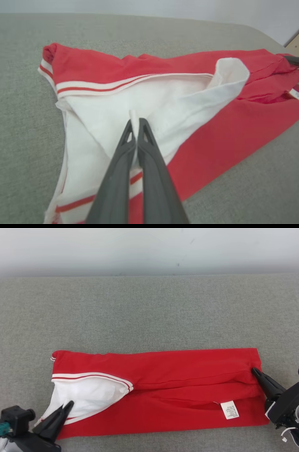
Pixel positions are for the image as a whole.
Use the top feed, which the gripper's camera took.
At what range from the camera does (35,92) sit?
134mm

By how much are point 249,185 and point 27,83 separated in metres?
0.25

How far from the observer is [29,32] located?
0.19 meters

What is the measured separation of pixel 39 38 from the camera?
188mm

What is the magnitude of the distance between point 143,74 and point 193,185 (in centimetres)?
12.2

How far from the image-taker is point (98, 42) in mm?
219

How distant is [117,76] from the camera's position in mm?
153

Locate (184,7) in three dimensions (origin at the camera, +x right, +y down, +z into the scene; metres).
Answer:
(0.125, -0.379, 0.561)

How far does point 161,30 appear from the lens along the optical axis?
0.32 meters

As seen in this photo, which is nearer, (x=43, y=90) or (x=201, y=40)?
(x=43, y=90)

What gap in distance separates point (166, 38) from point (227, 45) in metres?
0.15

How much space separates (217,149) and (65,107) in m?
0.15

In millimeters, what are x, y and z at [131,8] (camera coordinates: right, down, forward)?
(-57, -324, 469)

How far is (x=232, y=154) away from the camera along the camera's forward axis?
0.16m

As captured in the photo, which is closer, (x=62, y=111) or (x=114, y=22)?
(x=62, y=111)

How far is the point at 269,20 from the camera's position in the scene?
2.754 ft

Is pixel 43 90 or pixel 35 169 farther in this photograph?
pixel 43 90

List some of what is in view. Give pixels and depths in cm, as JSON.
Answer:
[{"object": "white sleeve cloth", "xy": [109, 118], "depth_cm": 12.6}]
